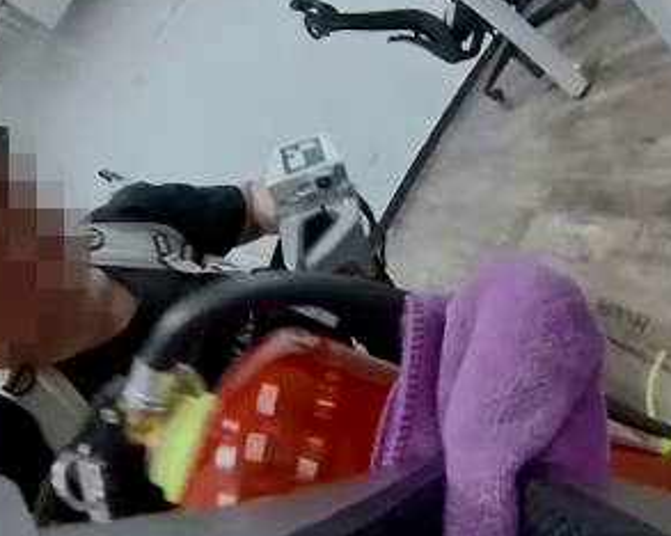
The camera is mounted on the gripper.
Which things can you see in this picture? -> I can see a purple cloth, a red fire extinguisher with a black hose, a person in black with grey straps, a pale grey handheld device with a black-and-white marker, and a wood-look floor.
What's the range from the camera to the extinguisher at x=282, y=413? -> about 13.3 cm
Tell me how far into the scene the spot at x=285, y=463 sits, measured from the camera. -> about 12.2 cm
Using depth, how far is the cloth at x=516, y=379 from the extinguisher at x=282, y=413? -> about 8.9 cm
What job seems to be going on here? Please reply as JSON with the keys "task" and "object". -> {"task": "wiping or handling with a cloth near a fire extinguisher", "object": "purple cloth"}
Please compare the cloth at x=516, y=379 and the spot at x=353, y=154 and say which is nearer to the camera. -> the cloth at x=516, y=379
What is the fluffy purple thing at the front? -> It is a soft cloth, which looks like microfibre.
